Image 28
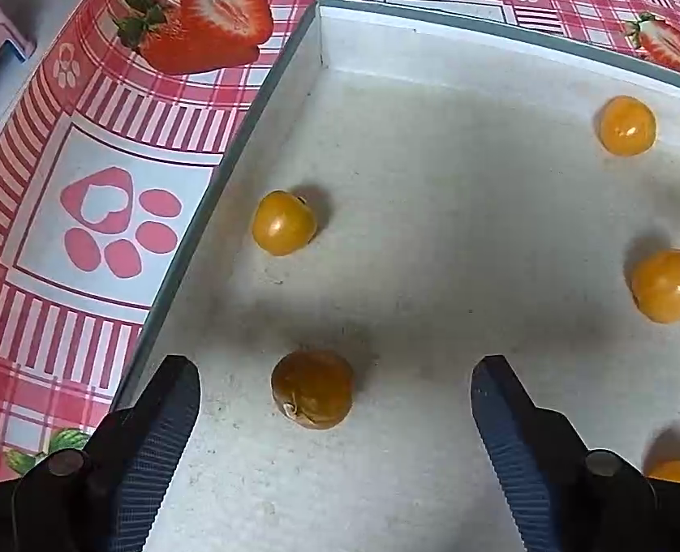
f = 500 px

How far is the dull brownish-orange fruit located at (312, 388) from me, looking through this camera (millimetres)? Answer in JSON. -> {"answer_mm": 127}
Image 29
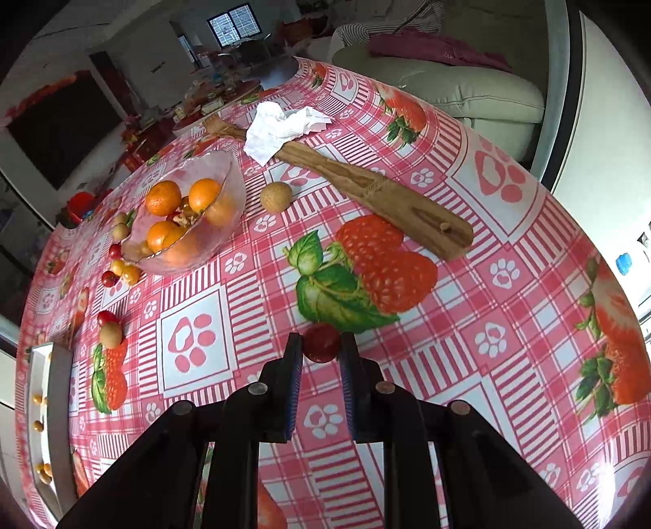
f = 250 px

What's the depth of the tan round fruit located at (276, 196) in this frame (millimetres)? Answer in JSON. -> {"answer_mm": 182}
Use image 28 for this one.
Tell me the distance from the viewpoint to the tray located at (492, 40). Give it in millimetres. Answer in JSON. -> {"answer_mm": 177}
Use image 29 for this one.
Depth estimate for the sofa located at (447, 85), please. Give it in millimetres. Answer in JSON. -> {"answer_mm": 387}
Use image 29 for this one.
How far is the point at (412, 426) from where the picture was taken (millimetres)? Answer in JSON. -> {"answer_mm": 58}
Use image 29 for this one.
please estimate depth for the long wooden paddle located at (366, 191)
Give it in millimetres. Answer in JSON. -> {"answer_mm": 170}
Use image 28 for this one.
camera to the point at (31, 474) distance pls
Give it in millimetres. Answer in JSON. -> {"answer_mm": 69}
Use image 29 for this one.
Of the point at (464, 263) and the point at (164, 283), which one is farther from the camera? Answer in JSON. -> {"answer": "point at (164, 283)"}
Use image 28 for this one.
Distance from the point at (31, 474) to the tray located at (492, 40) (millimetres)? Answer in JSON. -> {"answer_mm": 202}
